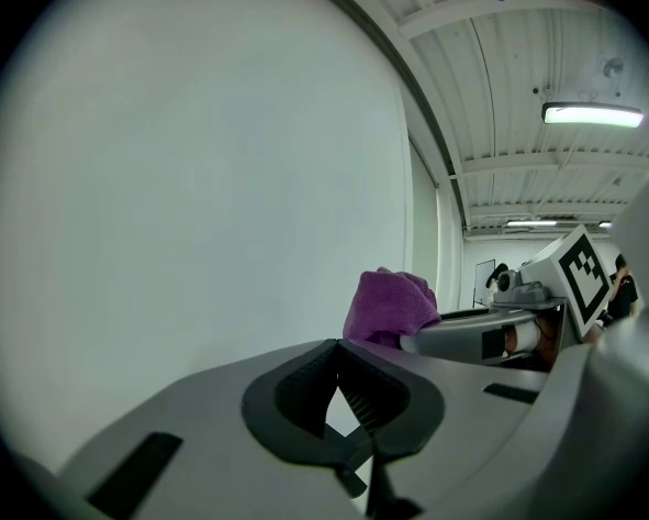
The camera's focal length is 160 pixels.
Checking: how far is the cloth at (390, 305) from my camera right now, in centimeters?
~11.3cm
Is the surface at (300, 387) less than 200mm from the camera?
Yes
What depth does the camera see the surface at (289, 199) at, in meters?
~0.282m
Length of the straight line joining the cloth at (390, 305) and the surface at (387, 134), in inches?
~28.7in
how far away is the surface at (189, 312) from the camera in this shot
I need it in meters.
~0.183m
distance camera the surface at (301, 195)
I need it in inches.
~11.8in
